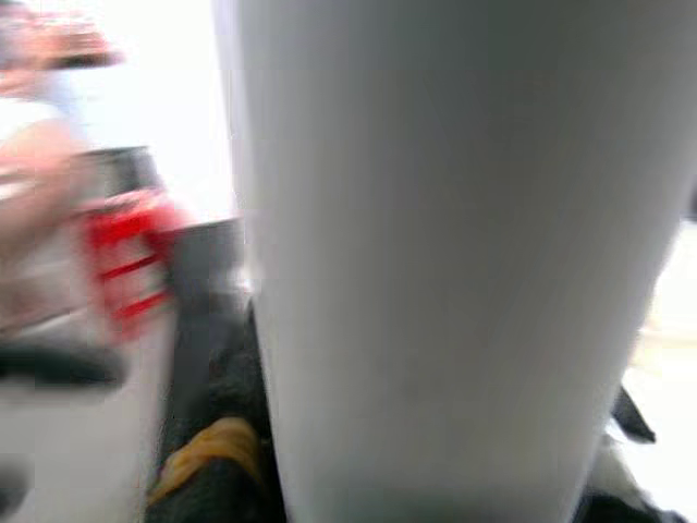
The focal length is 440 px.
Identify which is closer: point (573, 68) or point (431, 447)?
point (573, 68)

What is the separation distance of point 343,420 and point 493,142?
41 mm

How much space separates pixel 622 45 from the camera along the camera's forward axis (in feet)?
0.13

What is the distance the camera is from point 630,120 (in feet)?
0.14

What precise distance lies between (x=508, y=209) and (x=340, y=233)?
0.057 feet

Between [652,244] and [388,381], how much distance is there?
0.116 ft

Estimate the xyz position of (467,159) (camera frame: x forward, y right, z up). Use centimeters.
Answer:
(4.2, 1.1, 0.9)

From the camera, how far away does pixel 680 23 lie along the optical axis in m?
0.04

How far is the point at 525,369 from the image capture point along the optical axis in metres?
0.05

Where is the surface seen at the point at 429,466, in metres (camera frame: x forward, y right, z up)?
(0.062, 0.011, -0.030)

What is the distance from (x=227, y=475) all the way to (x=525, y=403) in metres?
0.04

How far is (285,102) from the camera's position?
45 mm

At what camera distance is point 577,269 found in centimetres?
4.9

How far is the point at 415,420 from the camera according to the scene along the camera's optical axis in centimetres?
5.8

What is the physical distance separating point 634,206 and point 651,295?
20 mm

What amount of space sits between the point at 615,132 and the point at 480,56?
16 mm

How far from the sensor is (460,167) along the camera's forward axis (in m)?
0.04

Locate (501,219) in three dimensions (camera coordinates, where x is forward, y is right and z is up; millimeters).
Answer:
(45, 15, 4)

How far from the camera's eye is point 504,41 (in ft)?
0.12
